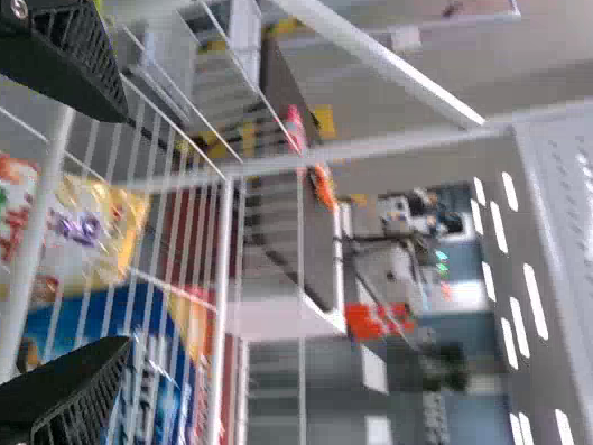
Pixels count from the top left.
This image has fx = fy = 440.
Please compute the straight-line distance between the spot at column 550, row 160 and the spot at column 584, row 77.
[1] 1.124 m [2] 1.718 m [3] 0.736 m
[2]
Please compute the straight-line distance between the spot at column 394, row 20 and the yellow-and-white foil bag located at column 81, row 255.
[1] 2.003 m [2] 3.647 m [3] 1.100 m
[1]
Please compute the straight-line distance between the spot at column 502, row 103 and the spot at column 366, row 116.
[1] 0.591 m [2] 0.371 m
[1]
Please compute the straight-line distance between the spot at column 7, row 210 and the spot at column 135, row 230.
[1] 0.069 m [2] 0.303 m [3] 0.144 m
[3]
Identify whichever of the spot at column 584, row 77 and the spot at column 135, row 230 lies farther from the camera.
[1] the spot at column 135, row 230 [2] the spot at column 584, row 77
[2]
What's the depth of the yellow-and-white foil bag located at column 81, row 255 in this frame?
[1] 0.525 m [2] 0.787 m
[1]
camera to the spot at column 550, row 160 distance pls
[1] 0.875 m [2] 0.439 m
[2]
